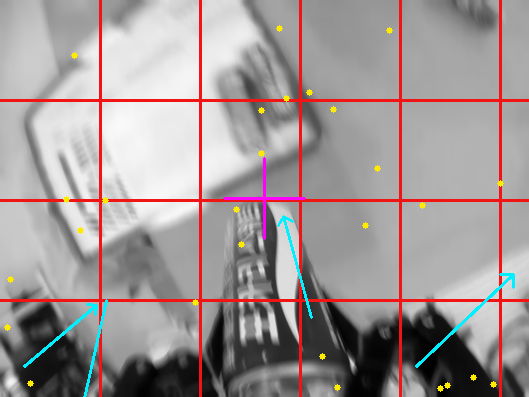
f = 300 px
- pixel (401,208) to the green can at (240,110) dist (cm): 31
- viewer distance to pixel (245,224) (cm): 16
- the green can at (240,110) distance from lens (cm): 43
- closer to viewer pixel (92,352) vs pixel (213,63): pixel (213,63)
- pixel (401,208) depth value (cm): 47
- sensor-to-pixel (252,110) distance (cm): 44
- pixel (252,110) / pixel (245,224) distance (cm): 31
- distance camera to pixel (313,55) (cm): 43
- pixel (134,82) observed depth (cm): 48
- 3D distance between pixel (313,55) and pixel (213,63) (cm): 16
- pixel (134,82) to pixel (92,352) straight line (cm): 195
